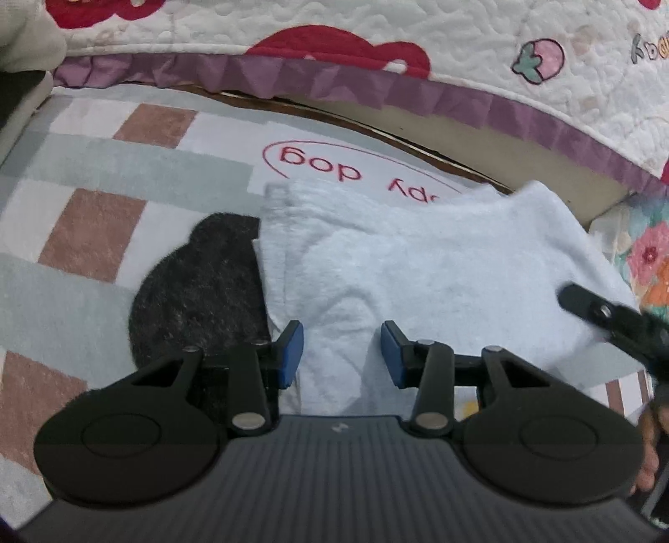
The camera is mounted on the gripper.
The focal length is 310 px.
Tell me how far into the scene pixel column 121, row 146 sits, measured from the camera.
The depth is 22.1 cm.
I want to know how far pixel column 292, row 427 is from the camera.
It's roughly 6.2 cm from the lens.
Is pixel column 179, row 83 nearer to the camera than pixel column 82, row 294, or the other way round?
Pixel column 82, row 294 is nearer the lens.
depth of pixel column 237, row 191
About 24.1 cm.
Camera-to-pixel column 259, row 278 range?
That's 20.9 cm.
